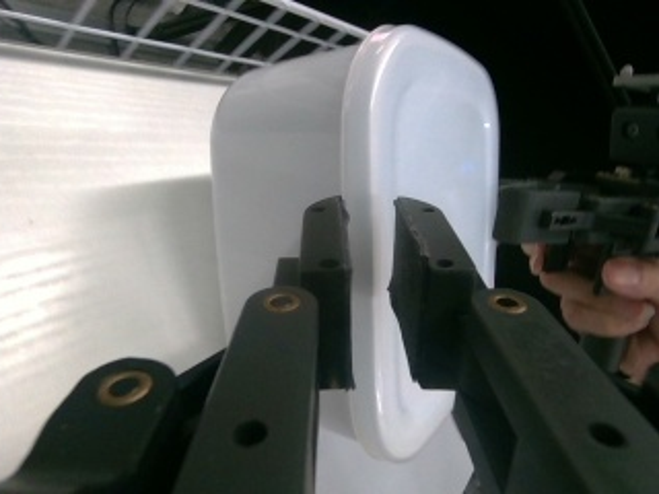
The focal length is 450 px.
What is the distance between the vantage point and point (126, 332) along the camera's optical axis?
328 mm

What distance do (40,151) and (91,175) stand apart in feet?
0.12

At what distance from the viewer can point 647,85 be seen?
0.24 meters

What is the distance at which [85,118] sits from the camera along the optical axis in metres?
0.34

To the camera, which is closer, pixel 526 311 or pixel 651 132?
pixel 526 311

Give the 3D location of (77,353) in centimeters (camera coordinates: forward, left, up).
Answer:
(29.9, 16.7, -7.0)

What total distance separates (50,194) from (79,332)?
0.10 meters

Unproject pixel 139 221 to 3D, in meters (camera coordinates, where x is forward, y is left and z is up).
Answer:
(0.357, 0.150, 0.020)

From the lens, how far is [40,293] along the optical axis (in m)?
0.29

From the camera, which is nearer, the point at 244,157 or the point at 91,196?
the point at 244,157

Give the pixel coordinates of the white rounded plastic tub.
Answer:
[357,206]

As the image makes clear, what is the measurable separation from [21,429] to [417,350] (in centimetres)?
27.5

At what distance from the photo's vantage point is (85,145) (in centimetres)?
33.5

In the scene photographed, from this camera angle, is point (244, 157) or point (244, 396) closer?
point (244, 396)

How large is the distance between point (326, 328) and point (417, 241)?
0.03 meters

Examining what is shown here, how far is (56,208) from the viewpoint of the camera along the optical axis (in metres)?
0.32

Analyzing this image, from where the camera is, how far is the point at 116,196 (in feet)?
1.14

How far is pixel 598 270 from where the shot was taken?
9.52 inches
